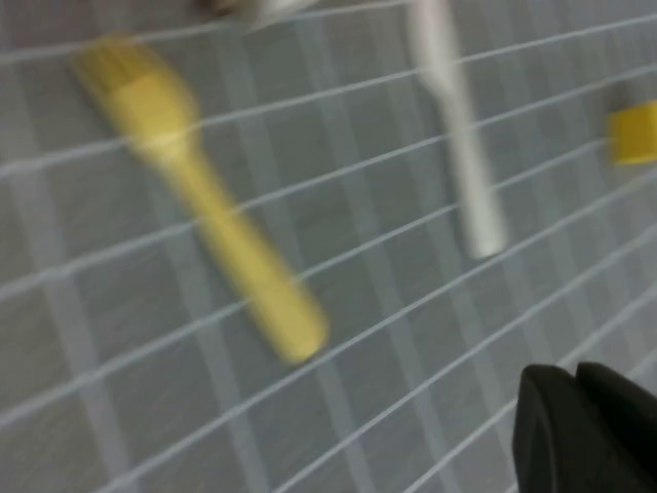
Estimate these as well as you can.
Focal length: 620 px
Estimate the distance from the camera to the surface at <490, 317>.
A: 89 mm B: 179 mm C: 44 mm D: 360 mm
D: 360 mm
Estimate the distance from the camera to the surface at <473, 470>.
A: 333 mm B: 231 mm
A: 333 mm
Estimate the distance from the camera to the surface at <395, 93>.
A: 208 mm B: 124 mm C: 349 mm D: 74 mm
C: 349 mm
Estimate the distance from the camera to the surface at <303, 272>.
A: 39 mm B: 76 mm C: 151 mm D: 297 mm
D: 297 mm
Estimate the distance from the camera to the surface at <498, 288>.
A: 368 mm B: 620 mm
A: 368 mm
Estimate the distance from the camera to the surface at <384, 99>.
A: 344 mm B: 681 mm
A: 344 mm
